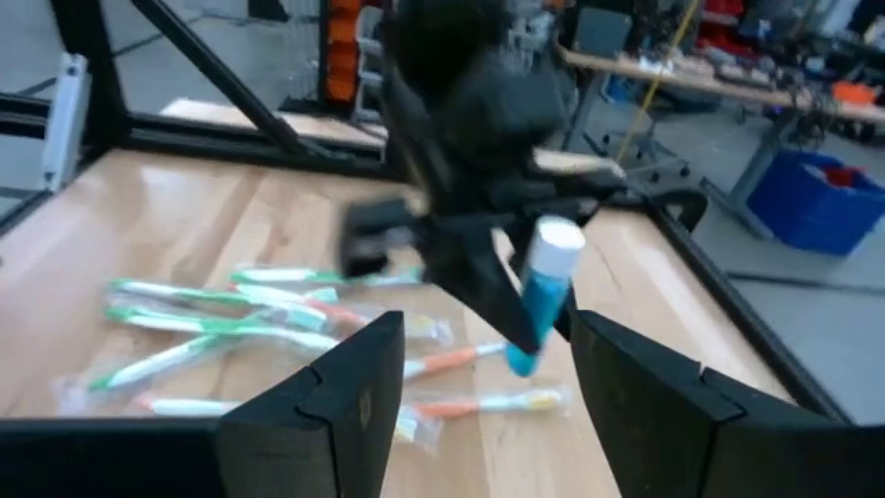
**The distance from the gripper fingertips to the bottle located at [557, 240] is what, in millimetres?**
107

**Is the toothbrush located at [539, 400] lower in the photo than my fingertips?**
yes

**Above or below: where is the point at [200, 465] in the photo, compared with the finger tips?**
below

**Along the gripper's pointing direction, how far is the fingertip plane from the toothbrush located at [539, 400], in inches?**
7.6

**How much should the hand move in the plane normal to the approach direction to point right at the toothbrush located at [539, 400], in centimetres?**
6.5 to the right, then 18.0 down

